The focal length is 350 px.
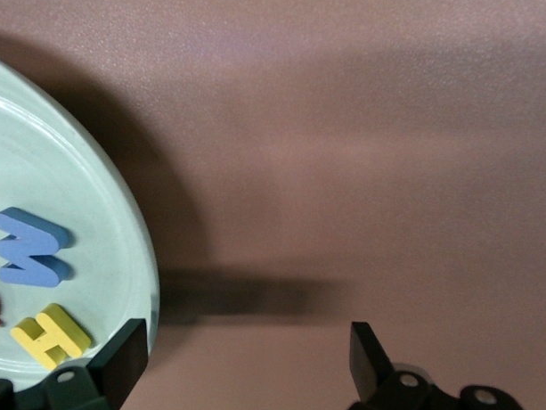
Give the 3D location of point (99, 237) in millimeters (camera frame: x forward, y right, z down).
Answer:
(164, -83, 16)

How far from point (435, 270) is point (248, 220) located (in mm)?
92

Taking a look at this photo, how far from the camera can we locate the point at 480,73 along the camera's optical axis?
0.433 ft

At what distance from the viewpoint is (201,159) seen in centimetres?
15.2

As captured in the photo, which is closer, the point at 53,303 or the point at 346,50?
the point at 346,50

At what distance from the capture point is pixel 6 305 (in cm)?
18.5

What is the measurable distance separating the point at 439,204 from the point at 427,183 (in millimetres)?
12

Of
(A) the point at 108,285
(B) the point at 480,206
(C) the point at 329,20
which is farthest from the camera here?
(A) the point at 108,285

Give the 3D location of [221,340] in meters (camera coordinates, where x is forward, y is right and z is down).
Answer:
(0.187, -0.028, 0.074)

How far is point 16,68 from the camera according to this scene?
14.4cm

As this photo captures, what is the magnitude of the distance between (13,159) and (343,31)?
0.498 feet

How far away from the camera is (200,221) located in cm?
16.3

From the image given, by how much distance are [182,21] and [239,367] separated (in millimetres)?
175

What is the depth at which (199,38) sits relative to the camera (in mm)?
135

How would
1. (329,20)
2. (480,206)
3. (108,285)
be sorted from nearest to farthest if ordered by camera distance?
(329,20), (480,206), (108,285)

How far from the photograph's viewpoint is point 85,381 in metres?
0.101

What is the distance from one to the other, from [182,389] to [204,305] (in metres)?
0.065

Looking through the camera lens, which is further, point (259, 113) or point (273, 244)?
point (273, 244)

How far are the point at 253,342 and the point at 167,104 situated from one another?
129mm

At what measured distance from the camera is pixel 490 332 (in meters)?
0.173

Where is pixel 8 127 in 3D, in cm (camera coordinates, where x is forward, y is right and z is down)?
(14.8, -11.5, -3.4)

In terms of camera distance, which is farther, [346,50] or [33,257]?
[33,257]

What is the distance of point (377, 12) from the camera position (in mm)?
128
